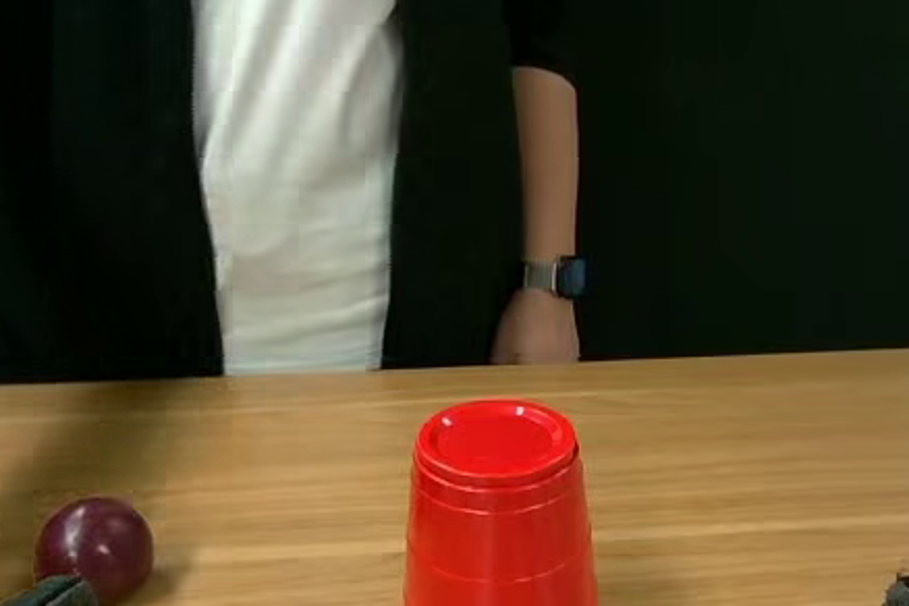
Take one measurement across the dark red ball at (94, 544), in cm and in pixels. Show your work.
True span ≈ 5.6 cm
Endpoints: (45, 525), (153, 568)
Apparent span = sqrt((153 - 45)^2 + (568 - 525)^2) = 116 px
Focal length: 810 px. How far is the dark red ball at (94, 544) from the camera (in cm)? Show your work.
Depth = focal length * true span / apparent span = 810 * 5.6 / 116 = 39.1 cm
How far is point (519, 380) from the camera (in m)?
0.625
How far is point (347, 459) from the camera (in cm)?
51.9
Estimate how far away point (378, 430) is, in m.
0.555
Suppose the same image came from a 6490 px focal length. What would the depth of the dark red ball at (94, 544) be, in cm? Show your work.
Depth = focal length * true span / apparent span = 6490 * 5.6 / 116 = 313.3 cm
